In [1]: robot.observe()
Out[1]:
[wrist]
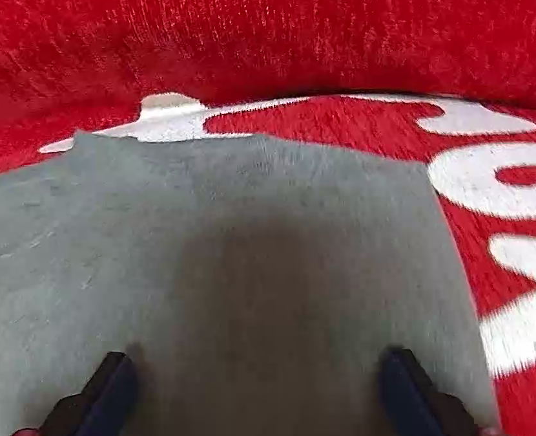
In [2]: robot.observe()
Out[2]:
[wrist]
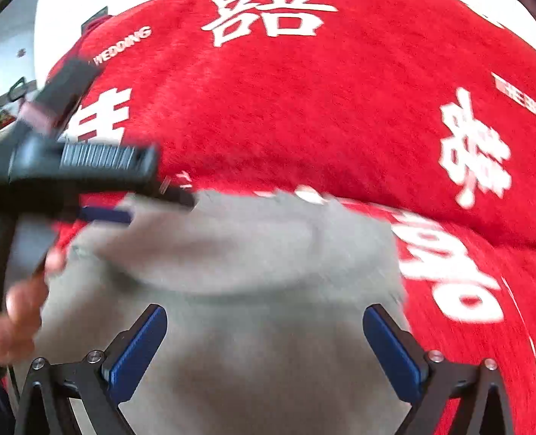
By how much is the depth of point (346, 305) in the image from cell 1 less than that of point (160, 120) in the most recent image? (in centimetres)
28.5
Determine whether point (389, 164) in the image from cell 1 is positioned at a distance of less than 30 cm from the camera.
yes
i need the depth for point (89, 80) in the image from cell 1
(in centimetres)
20.5
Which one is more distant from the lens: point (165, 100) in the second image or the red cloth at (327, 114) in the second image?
point (165, 100) in the second image
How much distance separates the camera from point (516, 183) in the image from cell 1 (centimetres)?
18.6
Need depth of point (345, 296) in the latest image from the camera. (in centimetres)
18.9
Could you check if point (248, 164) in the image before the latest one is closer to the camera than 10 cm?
no
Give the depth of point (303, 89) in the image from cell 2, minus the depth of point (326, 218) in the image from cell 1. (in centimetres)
18.1
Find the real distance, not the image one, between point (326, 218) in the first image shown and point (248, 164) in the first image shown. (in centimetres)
4.6
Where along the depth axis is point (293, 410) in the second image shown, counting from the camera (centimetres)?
10.6
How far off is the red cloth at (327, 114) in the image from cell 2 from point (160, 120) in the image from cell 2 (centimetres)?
32.4
